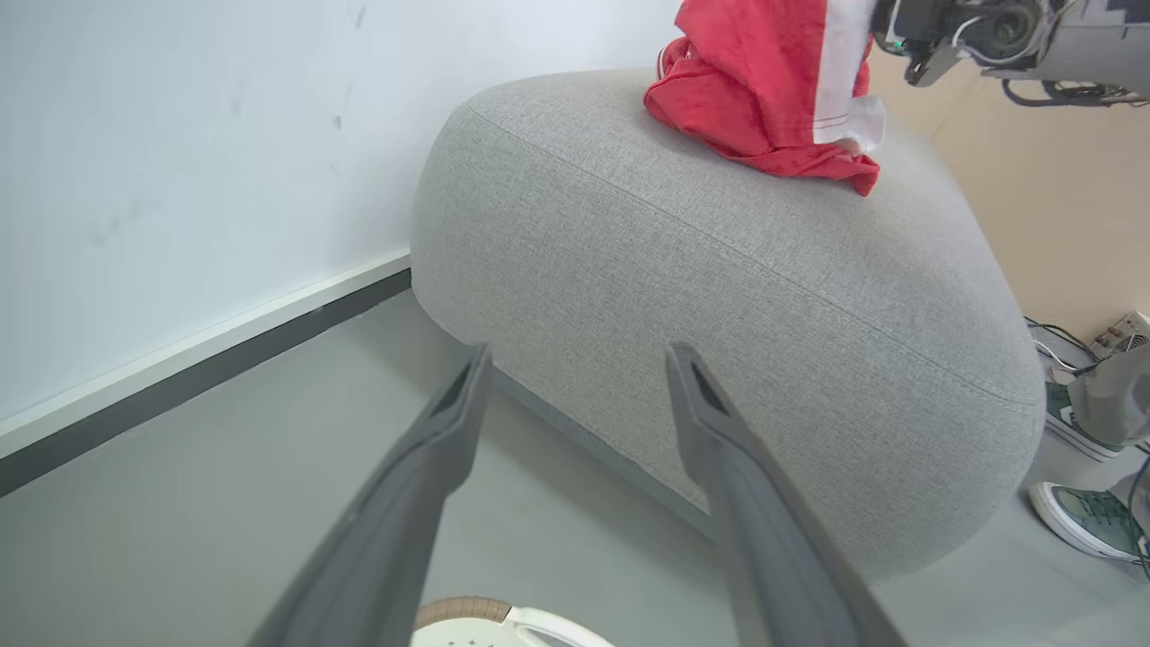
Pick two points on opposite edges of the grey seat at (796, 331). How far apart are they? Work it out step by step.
Real size ≈ 50.8 cm
Endpoints: (413, 224), (1043, 400)
Size in the image = sqrt((1043 - 413)^2 + (400 - 224)^2) = 654 px
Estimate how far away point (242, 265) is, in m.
0.404
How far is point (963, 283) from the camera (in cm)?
30.7
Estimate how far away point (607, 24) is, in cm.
66.5
